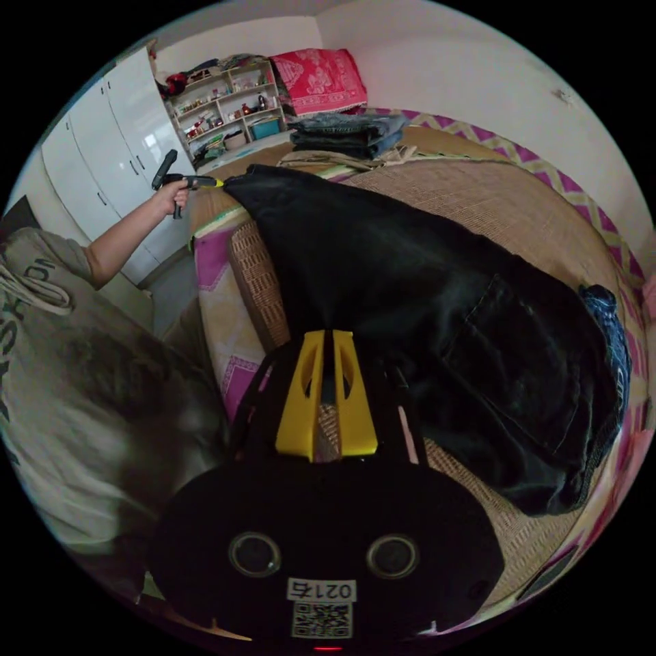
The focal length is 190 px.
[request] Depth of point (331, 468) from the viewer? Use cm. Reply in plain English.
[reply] The camera sees point (331, 468) at a depth of 4.8cm.
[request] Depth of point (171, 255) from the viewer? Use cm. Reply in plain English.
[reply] The camera sees point (171, 255) at a depth of 189.9cm.
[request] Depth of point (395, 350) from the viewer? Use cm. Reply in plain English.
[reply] The camera sees point (395, 350) at a depth of 19.4cm.
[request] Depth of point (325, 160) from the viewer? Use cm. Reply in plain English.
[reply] The camera sees point (325, 160) at a depth of 48.5cm.
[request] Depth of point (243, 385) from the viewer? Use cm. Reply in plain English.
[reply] The camera sees point (243, 385) at a depth of 23.7cm.
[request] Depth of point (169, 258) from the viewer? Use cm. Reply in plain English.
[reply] The camera sees point (169, 258) at a depth of 190.3cm.
